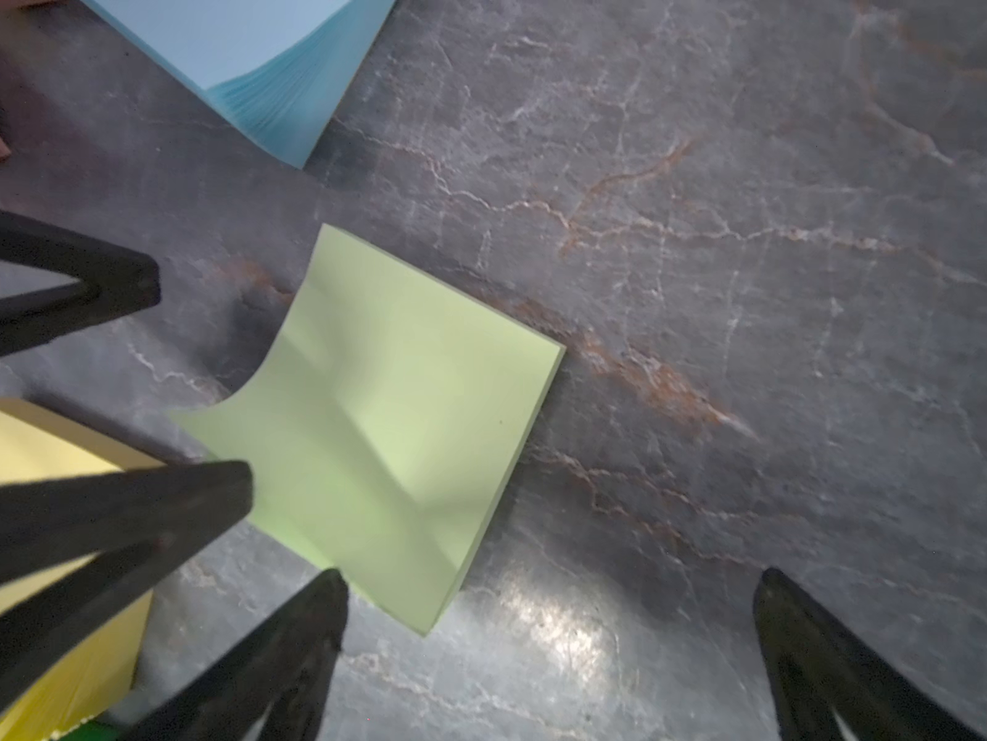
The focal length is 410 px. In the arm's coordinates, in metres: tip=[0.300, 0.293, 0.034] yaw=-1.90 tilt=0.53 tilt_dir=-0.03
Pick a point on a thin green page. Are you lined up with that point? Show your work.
Thin green page: at (380, 418)
Spot straight below the gripper: (561, 557)
Gap right in the picture ≈ -0.049 m
Gap up in the picture ≈ 0.036 m
Picture right, in the arm's axes = (cos(yaw), sin(yaw)) = (cos(-1.90), sin(-1.90)) = (-0.323, -0.946)
Picture up, in the arm's axes = (-sin(yaw), cos(yaw)) = (0.946, -0.323)
Move = gap right · picture right + gap up · picture up = -0.049 · (-0.323, -0.946) + 0.036 · (0.946, -0.323) = (0.050, 0.035) m
Target = tip + move = (0.300, 0.293) + (0.050, 0.035) = (0.350, 0.328) m
Length of the move = √(0.050² + 0.035²) = 0.061 m
Lined up (within 0.02 m)? 0.061 ≥ 0.02, so no
